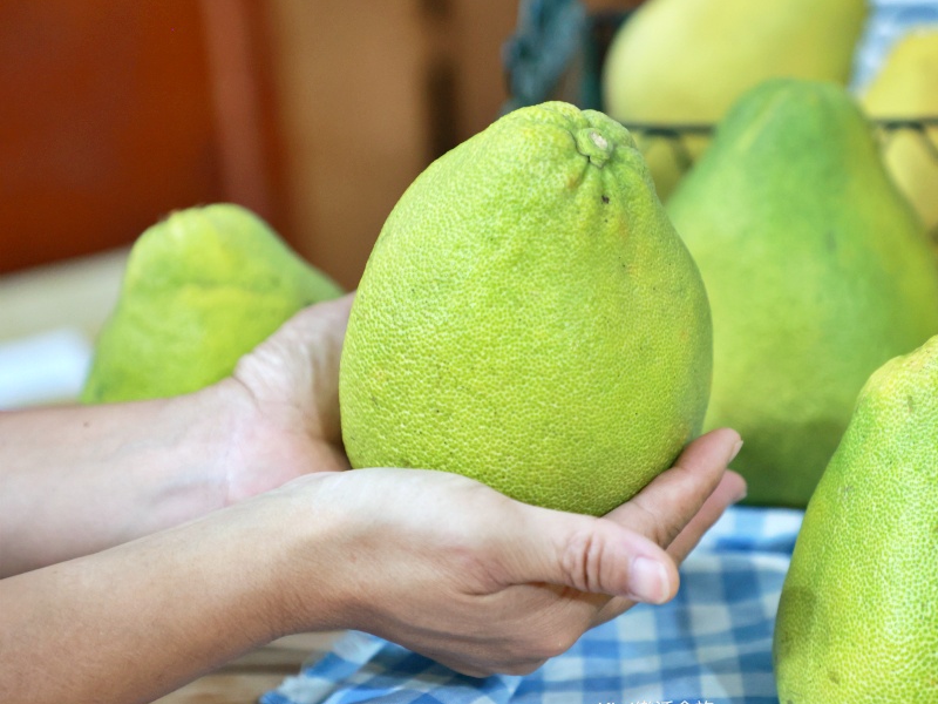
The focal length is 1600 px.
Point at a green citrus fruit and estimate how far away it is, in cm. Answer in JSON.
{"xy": [530, 320], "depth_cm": 49.8}
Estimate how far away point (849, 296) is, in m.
0.675
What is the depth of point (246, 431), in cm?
65.3
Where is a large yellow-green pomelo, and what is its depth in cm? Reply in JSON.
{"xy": [801, 277], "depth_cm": 67.8}
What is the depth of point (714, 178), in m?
0.713
